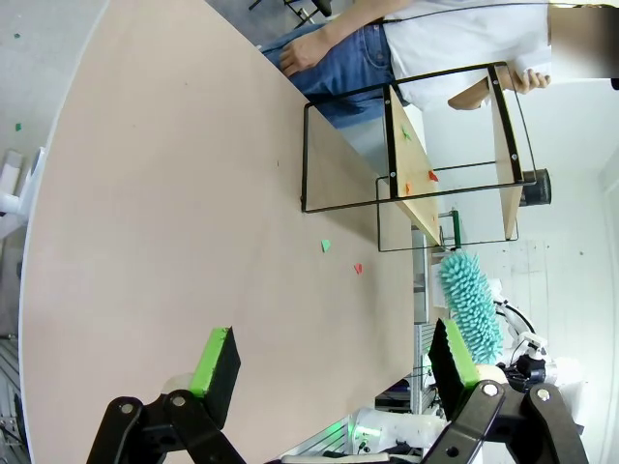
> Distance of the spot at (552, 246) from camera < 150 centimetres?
Nope
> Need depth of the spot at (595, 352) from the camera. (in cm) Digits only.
244.9
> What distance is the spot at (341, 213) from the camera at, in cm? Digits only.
70.9
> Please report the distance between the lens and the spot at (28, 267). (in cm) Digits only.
19.7
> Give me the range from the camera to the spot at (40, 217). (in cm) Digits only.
21.0
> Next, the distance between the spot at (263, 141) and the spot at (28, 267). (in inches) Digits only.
14.2
